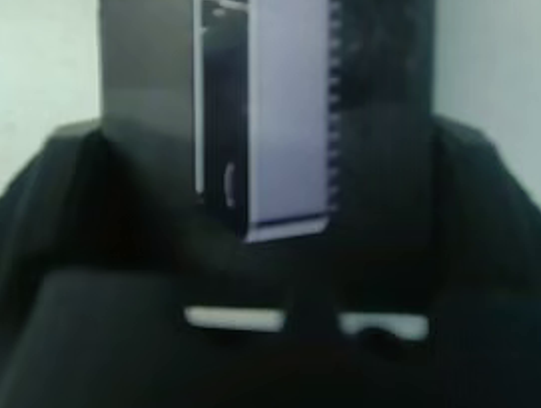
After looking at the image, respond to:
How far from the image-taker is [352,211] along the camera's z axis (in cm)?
9.1

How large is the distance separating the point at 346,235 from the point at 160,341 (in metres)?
0.044

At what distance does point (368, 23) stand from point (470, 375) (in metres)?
0.054

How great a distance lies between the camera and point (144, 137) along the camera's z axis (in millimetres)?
93

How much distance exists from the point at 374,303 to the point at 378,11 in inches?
1.75

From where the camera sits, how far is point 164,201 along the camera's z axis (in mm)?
94

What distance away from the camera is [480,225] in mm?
80

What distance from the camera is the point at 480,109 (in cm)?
13.6

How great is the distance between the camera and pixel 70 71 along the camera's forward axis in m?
0.131

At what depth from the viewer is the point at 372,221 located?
91 millimetres

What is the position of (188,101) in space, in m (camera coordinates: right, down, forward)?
(-0.013, -0.016, 0.091)

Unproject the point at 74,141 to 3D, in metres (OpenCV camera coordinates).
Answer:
(-0.031, -0.010, 0.092)

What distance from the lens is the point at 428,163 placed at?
90mm

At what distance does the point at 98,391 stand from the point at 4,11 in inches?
4.33

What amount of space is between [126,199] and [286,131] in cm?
2.8

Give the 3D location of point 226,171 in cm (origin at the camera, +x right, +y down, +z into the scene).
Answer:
(-0.7, -0.5, 9.2)

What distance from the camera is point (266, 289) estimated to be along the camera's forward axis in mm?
93

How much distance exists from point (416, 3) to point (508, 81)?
2.37 inches
